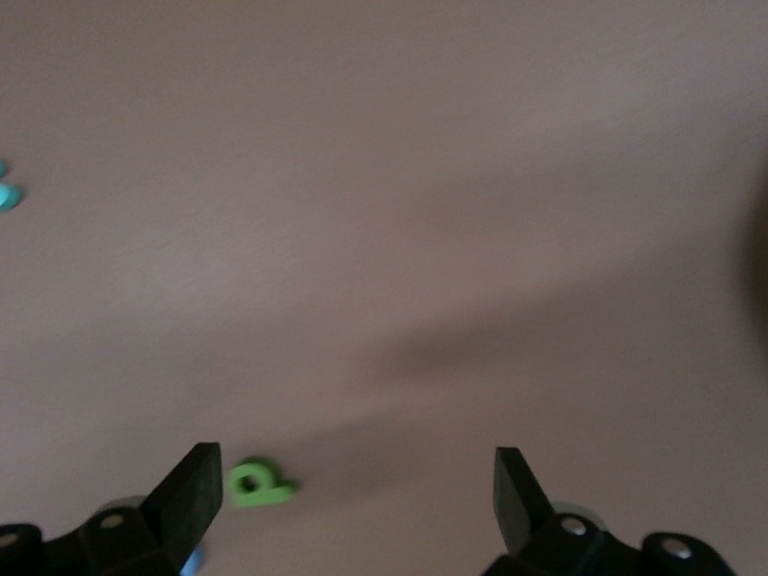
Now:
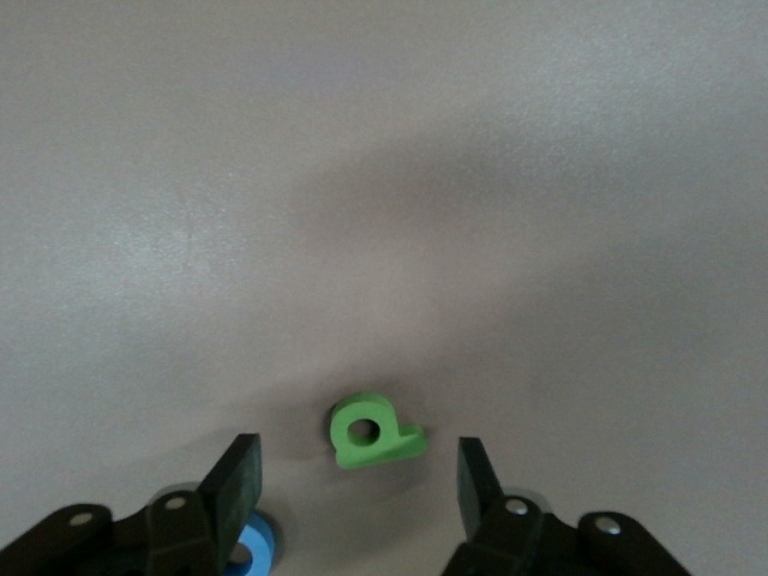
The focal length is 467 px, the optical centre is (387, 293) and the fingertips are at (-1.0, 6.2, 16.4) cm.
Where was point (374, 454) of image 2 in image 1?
[254, 499]
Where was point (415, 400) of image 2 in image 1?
[296, 461]
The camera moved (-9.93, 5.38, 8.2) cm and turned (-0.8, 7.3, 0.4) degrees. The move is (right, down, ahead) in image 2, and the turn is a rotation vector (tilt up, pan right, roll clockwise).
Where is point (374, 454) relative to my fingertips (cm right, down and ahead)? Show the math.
Match in image 1: (254, 499)
Lens distortion: small
Corrected for the turn = (254, 499) rotated by (0.8, -7.3, -0.4) degrees = (189, 502)
Shift in x = 189 - 374 = -185 px
Pixels from centre = 189 - 387 = -198 px
Depth = (focal length * move right - pixels from centre * move ahead) / shift = (467 * (-9.93) - (-198) * 8.2) / (-185) = (-4637.31 - (-1623.6)) / (-185) = -3013.71 / (-185) = 16.3 cm
Right of the camera = (x - centre x) * depth / focal length = (374 - 387) * 16.3 / 467 = -0.5 cm
Down from the camera = (y - centre y) * depth / focal length = (454 - 293) * 16.3 / 467 = 5.6 cm
Offset = (right, down, depth) - fingertips = (-0.5, 5.6, 16.3) - (-1.0, 6.2, 16.4) = (0.5, -0.6, -0.1) cm
Between the fingers? yes
